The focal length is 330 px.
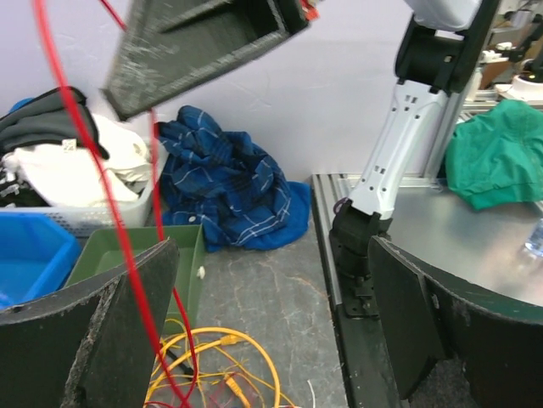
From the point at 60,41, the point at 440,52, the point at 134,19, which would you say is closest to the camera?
the point at 134,19

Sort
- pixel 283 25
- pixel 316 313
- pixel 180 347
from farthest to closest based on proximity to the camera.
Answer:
pixel 316 313 > pixel 180 347 > pixel 283 25

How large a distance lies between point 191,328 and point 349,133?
1.776 feet

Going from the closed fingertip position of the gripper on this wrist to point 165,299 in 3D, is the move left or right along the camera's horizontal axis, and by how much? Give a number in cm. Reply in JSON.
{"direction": "left", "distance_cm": 4.3}

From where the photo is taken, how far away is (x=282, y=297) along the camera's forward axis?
0.56 m

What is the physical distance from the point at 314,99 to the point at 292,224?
278 millimetres

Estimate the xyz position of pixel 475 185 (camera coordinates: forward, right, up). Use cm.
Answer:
(74.5, 45.0, 4.4)

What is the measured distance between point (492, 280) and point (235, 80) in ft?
2.06

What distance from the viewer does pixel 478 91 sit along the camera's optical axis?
3.986ft

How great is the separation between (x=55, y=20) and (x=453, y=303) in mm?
798

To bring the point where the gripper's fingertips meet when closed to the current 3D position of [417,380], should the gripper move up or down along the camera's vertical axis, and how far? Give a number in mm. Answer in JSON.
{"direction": "down", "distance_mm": 34}

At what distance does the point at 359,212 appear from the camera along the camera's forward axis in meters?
0.50

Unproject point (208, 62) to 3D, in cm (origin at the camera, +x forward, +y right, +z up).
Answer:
(14.2, -2.9, 6.1)

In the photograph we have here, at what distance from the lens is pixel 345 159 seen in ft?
2.71

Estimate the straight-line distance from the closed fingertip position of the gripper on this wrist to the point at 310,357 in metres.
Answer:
0.39

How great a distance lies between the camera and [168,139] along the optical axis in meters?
0.65

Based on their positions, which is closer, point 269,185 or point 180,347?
point 180,347

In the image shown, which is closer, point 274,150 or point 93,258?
point 93,258

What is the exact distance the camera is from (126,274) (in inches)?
3.95

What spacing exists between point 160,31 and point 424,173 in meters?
0.81

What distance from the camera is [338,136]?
0.79m

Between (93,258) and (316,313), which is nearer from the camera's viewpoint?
(316,313)

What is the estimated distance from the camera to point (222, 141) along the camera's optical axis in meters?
0.67

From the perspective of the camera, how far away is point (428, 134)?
30.19 inches

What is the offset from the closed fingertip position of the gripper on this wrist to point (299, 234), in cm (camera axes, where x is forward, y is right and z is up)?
(52.4, 4.9, -4.0)

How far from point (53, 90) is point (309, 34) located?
51.1cm

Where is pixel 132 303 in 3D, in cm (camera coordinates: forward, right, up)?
(10.3, -4.5, -3.0)
